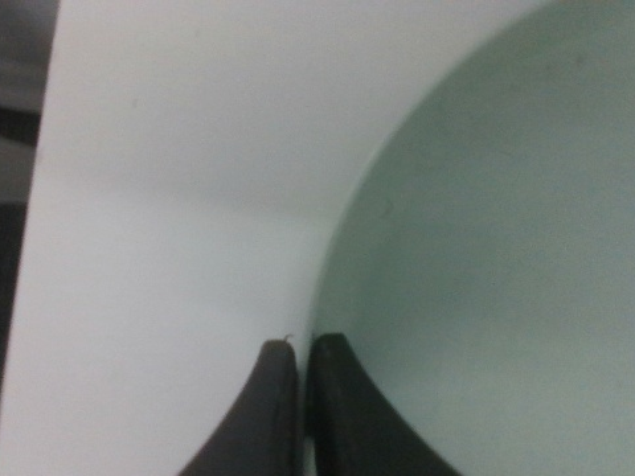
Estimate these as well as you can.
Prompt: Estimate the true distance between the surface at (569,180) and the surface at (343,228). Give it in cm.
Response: Roughly 5.4 cm.

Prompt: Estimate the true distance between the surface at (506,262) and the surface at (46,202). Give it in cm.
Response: Roughly 10.6 cm.

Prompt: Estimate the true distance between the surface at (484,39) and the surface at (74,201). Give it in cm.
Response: Roughly 10.0 cm.

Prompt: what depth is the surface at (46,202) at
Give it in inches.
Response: The surface at (46,202) sits about 5.2 in away.

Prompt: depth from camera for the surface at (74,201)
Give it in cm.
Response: Depth: 13.3 cm.

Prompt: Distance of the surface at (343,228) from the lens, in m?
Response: The camera is 0.139 m from the surface at (343,228).

